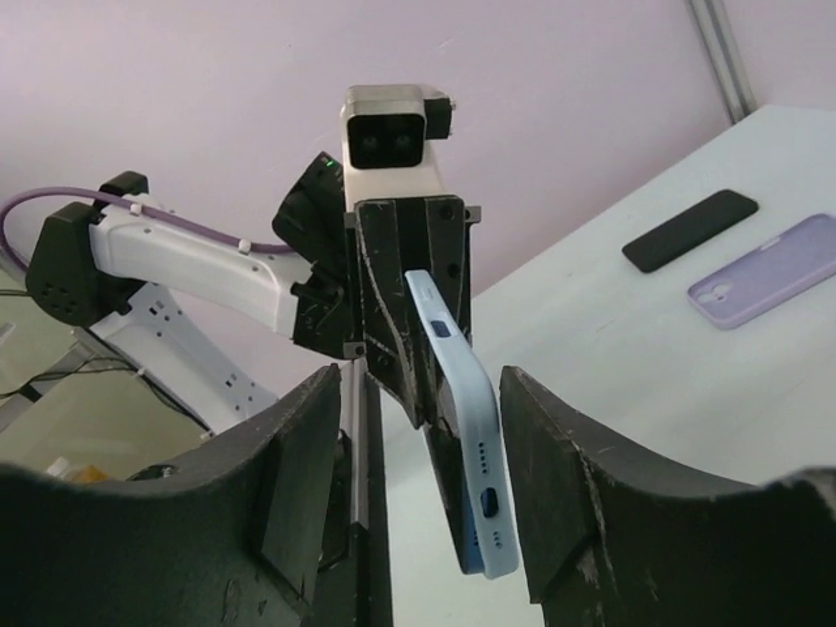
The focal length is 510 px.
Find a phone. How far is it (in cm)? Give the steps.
Pixel: (726, 208)
Edge pixels: (633, 262), (744, 197)
Apparent size = √((744 - 633)² + (262 - 197)²) = 129 px
True size ≈ 14.4 cm
Depth = focal length × true size / apparent size = 510 × 14.4 / 129 = 56.9 cm
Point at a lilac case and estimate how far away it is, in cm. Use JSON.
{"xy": [797, 260], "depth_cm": 47.7}
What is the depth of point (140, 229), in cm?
41.5
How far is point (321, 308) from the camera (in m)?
0.396
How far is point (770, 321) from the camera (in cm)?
45.3
